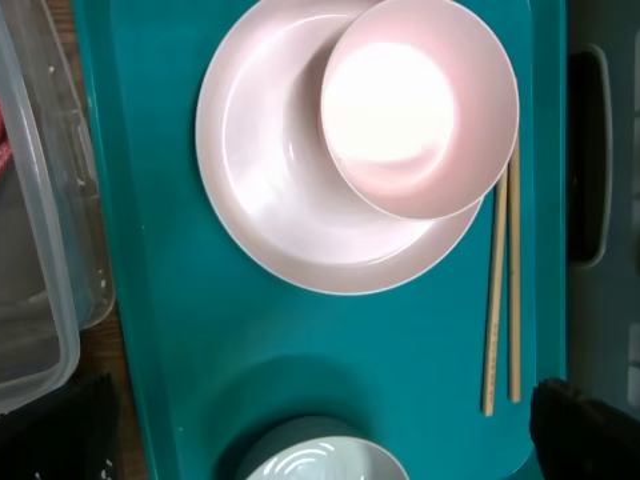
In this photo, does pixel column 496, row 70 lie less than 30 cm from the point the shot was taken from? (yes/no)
yes
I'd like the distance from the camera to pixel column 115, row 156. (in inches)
9.4 in
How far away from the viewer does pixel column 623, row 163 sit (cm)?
27.8 cm
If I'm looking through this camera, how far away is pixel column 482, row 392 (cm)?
32.6 cm
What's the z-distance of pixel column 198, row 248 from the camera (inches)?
10.3 in
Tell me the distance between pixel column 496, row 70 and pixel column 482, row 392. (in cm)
22.9 cm
